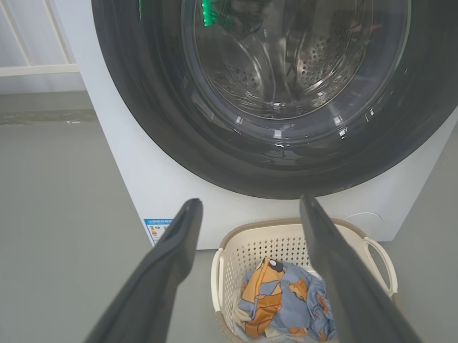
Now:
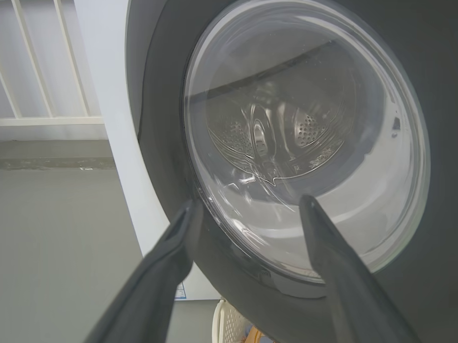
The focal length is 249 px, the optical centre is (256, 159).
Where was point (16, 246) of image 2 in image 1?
[6, 201]
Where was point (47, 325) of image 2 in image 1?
[44, 277]
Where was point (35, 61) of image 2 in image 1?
[3, 1]
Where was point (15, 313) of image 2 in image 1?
[10, 267]
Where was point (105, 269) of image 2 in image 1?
[100, 222]
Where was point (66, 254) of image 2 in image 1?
[59, 208]
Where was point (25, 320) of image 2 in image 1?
[21, 273]
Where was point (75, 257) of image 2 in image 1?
[68, 210]
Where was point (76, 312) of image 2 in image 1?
[72, 264]
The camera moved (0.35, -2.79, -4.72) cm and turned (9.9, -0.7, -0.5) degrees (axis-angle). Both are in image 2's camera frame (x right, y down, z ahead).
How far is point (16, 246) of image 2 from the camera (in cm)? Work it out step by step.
Same point in image 1: (6, 201)
Lens distortion: too large to triangulate
Depth by eye ≈ 72.3 cm
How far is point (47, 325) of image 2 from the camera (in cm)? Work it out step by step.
Same point in image 1: (44, 277)
Lens distortion: too large to triangulate
Depth by eye ≈ 52.3 cm
